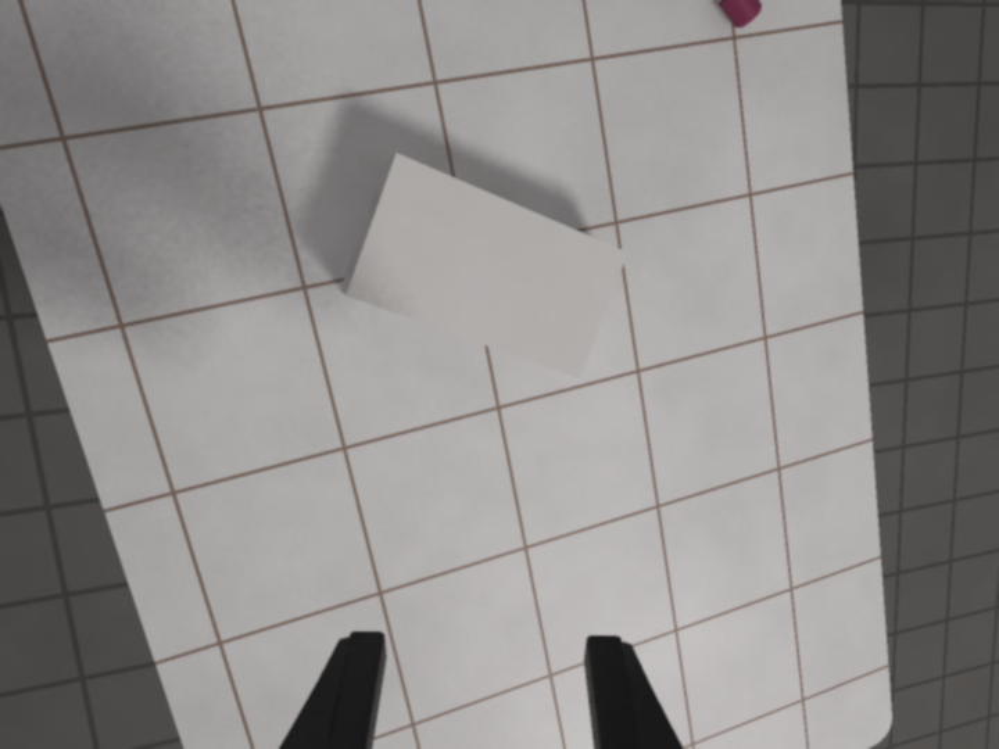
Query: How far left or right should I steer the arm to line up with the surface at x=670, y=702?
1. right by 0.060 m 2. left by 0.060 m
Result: 1.
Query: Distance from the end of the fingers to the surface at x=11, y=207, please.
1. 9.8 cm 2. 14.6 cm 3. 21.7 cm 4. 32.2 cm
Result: 2.
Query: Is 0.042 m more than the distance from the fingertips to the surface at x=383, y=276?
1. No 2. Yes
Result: 1.
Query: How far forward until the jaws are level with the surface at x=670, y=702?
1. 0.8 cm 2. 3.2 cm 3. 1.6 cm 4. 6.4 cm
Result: 4.
